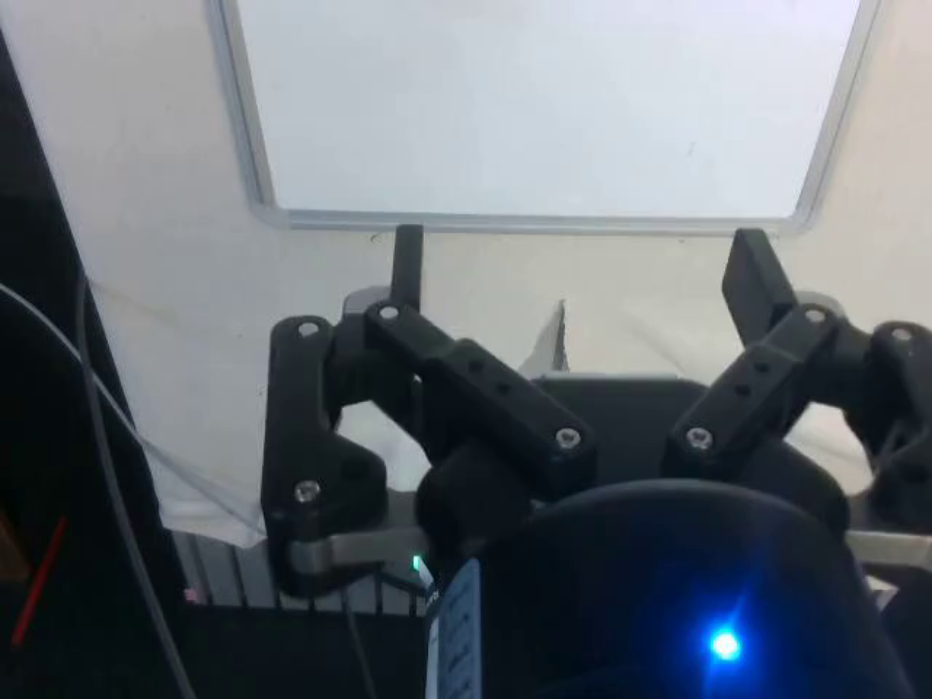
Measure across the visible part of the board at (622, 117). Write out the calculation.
Actual size ≈ 39.0 cm
Opposite edges: (233, 117), (842, 117)
Apparent size = 842 - 233 = 609 px
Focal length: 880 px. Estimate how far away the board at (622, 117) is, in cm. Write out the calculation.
Distance = focal length × actual size / apparent size = 880 × 39.0 / 609 = 56.4 cm
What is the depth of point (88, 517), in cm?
98.3
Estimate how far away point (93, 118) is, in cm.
58.7
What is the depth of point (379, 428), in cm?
80.3
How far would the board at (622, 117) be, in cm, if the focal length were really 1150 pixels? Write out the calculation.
Distance = focal length × actual size / apparent size = 1150 × 39.0 / 609 = 73.6 cm
